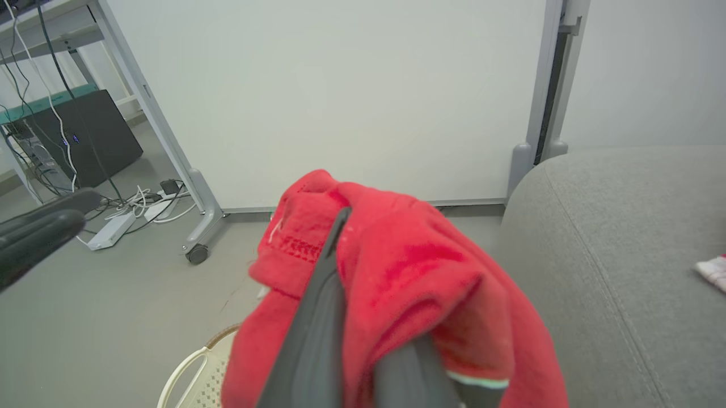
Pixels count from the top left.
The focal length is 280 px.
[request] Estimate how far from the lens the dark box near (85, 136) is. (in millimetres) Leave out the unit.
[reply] 1502
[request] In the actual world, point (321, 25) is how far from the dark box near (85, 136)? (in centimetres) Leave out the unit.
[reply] 173.9
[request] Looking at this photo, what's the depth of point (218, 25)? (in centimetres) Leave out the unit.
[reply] 61.5
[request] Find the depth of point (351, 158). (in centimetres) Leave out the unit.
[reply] 76.3
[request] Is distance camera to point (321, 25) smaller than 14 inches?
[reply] no
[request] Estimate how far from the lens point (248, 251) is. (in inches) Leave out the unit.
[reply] 34.1
